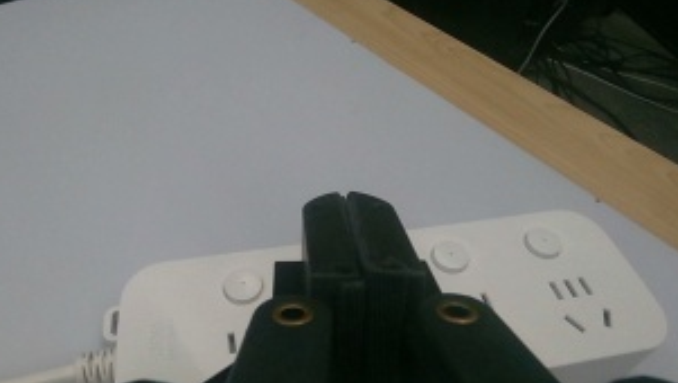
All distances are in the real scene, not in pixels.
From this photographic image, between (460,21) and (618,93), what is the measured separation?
21.51 inches

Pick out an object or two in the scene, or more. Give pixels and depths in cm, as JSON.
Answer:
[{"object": "strip", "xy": [534, 282], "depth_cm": 19.9}]

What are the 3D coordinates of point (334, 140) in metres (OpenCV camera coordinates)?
(-0.003, -0.030, 0.295)

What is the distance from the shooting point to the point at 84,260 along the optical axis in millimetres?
218

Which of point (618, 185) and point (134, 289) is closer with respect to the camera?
point (134, 289)

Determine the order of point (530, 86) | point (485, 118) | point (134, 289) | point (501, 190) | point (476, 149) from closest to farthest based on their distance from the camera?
point (134, 289)
point (501, 190)
point (476, 149)
point (485, 118)
point (530, 86)

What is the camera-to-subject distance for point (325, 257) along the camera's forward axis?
7.9 cm

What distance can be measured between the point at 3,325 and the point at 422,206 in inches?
8.09

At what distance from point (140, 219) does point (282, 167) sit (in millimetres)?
82

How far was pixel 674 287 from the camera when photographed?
0.814 ft

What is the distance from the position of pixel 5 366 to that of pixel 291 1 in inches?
13.33

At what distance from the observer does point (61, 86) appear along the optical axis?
30.4 cm

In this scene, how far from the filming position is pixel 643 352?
0.616ft

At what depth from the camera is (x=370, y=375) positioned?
0.077 metres

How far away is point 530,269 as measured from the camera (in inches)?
8.01

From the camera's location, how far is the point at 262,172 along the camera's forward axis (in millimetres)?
271

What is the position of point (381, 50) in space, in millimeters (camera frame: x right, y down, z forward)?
(34, -114, 406)

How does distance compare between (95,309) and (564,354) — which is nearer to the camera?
(564,354)
